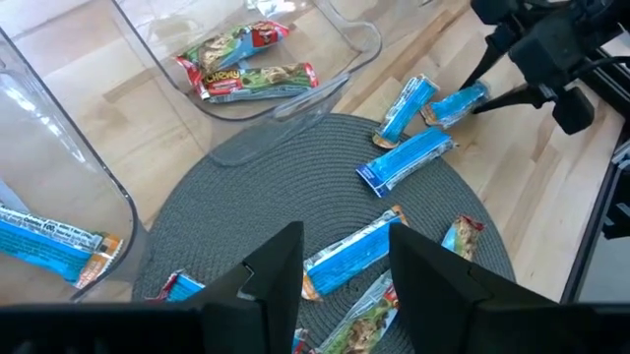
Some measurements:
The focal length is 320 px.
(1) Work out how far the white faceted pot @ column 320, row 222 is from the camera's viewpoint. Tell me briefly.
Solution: I can't see the white faceted pot here.
(2) What is the distance between pixel column 156, row 159 and the blue bar @ column 349, row 258, measured point to point? Tell me briefly.
Solution: That's roughly 0.198 m.
(3) how about pixel column 1, row 159, is it farther than 0.51 m from the camera
Solution: Nope.
(4) depth of pixel column 306, row 228
Tell me briefly.
Solution: 0.306 m.
